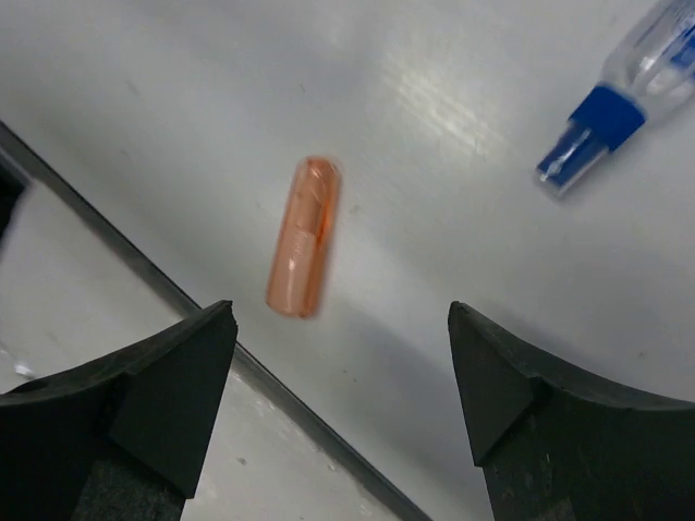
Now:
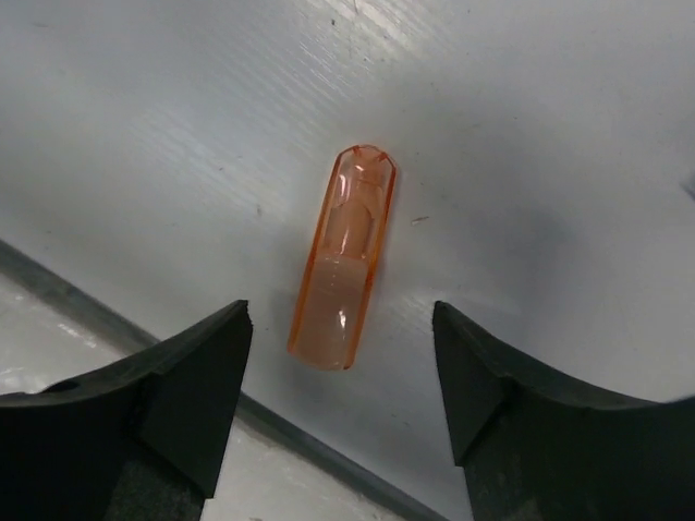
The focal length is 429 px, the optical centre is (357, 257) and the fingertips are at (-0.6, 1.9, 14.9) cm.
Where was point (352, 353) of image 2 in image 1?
[306, 304]
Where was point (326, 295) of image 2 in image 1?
[288, 258]
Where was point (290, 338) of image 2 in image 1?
[267, 291]
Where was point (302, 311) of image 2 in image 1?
[275, 271]
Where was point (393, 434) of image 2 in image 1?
[342, 386]
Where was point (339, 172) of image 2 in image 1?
[299, 173]
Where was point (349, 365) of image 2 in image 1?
[304, 314]
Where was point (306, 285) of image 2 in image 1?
[278, 251]
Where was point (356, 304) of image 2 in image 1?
[308, 266]
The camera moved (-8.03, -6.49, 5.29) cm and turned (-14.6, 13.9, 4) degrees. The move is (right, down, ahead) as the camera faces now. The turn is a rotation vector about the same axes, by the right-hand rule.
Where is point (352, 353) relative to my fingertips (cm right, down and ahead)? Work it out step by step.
Match in image 1: (306, 304)
Lens distortion: small
Corrected for the turn = (306, 304) rotated by (14.6, -13.9, -4) degrees = (194, 201)
Parallax in x = 194 - 352 = -158 px
Pixels from centre = 194 - 357 = -163 px
Depth = (focal length * move right - pixels from centre * move ahead) / parallax = (429 * (-8.03) - (-163) * 5.29) / (-158) = (-3444.87 - (-862.27)) / (-158) = -2582.6 / (-158) = 16.3 cm
Right of the camera = (x - centre x) * depth / focal length = (352 - 357) * 16.3 / 429 = -0.2 cm
Down from the camera = (y - centre y) * depth / focal length = (353 - 257) * 16.3 / 429 = 3.6 cm
From the fingertips = (right, down, depth) - fingertips = (-0.2, 3.6, 16.3) - (-0.6, 1.9, 14.9) = (0.4, 1.7, 1.4) cm
Between the fingers? no
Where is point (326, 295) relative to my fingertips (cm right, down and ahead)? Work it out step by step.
Match in image 1: (288, 258)
Lens distortion: small
Corrected for the turn = (288, 258) rotated by (14.6, -13.9, -4) degrees = (166, 151)
Parallax in x = 166 - 326 = -160 px
Pixels from centre = 166 - 357 = -191 px
Depth = (focal length * move right - pixels from centre * move ahead) / parallax = (429 * (-8.03) - (-191) * 5.29) / (-160) = (-3444.87 - (-1010.39)) / (-160) = -2434.48 / (-160) = 15.2 cm
Right of the camera = (x - centre x) * depth / focal length = (326 - 357) * 15.2 / 429 = -1.1 cm
Down from the camera = (y - centre y) * depth / focal length = (295 - 257) * 15.2 / 429 = 1.3 cm
From the fingertips = (right, down, depth) - fingertips = (-1.1, 1.3, 15.2) - (-0.6, 1.9, 14.9) = (-0.5, -0.6, 0.3) cm
Between the fingers? maybe
